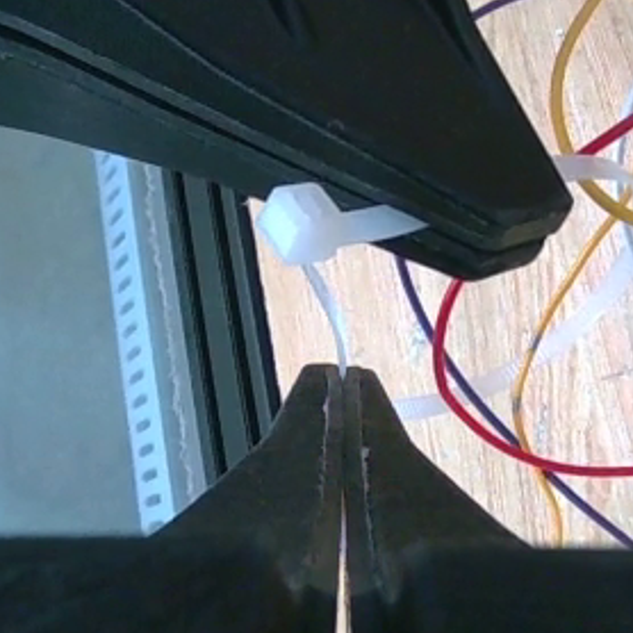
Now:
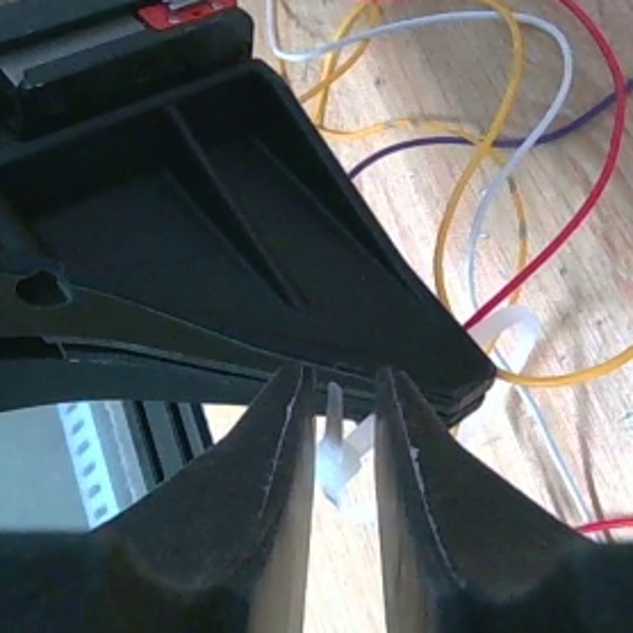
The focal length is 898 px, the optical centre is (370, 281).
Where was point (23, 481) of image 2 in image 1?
[67, 358]
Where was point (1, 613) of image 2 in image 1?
on the gripper
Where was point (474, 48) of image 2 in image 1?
out of view
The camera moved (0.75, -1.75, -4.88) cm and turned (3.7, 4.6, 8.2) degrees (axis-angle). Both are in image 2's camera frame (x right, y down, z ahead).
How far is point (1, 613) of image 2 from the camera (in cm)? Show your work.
Same point in image 1: it moves with the camera, so can't triangulate
Depth ~ 3.2 cm
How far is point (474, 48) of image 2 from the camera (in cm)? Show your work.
Same point in image 1: out of view, so can't triangulate
Depth ~ 23.7 cm
